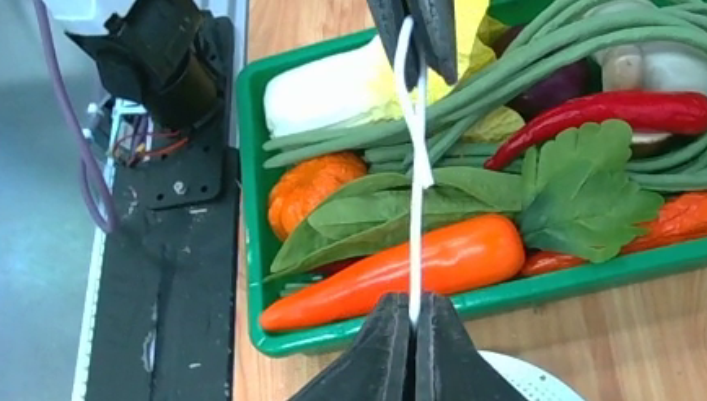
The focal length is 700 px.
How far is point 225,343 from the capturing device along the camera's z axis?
1.757 feet

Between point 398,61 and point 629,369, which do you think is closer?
point 398,61

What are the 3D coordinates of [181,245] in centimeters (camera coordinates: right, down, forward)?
(-13.9, 3.7, 58.7)

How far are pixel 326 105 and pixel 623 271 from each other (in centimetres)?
24.3

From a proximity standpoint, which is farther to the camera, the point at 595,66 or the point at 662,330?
the point at 595,66

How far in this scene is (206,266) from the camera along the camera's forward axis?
0.570m

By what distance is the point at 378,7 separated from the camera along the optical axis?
14.2cm

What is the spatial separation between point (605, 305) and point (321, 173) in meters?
0.217

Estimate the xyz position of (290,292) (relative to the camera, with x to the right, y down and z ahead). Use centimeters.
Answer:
(-4.2, 6.4, 49.1)

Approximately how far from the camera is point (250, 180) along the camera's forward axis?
0.526 meters

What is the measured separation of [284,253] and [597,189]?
0.682 ft

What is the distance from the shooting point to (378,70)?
0.507 m

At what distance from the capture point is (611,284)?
445 mm

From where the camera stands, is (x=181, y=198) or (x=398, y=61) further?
(x=181, y=198)

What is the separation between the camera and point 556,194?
43.5cm

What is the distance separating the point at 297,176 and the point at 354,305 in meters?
0.115

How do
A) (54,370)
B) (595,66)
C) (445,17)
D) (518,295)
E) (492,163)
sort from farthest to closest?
(54,370) > (595,66) > (492,163) > (518,295) > (445,17)

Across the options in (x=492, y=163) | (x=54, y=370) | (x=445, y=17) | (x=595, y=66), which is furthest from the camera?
(x=54, y=370)

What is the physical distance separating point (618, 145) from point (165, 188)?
37.5 centimetres

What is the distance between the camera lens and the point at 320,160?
512 mm

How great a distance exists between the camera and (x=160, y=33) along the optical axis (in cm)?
53.4

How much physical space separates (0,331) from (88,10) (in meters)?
0.284

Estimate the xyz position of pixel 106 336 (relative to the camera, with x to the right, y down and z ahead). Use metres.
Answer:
(-0.193, 0.108, 0.564)
